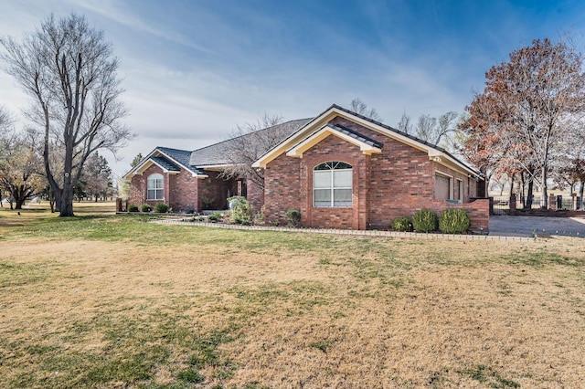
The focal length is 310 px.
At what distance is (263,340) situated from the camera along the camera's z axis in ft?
11.3

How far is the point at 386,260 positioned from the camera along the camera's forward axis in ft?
24.4

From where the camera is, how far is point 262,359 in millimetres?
3059

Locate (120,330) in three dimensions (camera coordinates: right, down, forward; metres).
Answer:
(-2.06, 1.63, 3.72)

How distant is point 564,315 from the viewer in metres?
4.10

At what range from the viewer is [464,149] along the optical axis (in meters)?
28.6

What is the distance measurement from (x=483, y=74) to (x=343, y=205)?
22353 mm

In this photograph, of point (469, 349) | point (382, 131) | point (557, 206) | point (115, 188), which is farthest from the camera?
point (115, 188)

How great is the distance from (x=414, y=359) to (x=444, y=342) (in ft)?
1.86

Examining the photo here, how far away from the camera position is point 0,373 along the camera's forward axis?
9.37ft

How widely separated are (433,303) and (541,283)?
102 inches

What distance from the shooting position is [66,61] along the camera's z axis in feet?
74.1

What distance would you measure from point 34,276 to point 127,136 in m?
23.8

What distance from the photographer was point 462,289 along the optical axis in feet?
17.1

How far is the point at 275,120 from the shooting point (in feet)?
69.9

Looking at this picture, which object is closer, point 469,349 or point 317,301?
point 469,349

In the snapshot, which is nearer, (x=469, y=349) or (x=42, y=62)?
(x=469, y=349)

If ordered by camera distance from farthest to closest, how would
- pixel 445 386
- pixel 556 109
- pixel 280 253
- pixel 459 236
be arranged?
pixel 556 109, pixel 459 236, pixel 280 253, pixel 445 386

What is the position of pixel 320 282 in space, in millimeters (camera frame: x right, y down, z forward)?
(510, 1613, 5676)

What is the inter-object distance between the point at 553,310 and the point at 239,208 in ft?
45.3

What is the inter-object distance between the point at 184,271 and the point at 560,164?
85.5ft

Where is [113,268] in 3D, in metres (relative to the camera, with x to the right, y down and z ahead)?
(-3.97, 1.64, 6.90)

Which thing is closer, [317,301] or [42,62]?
[317,301]
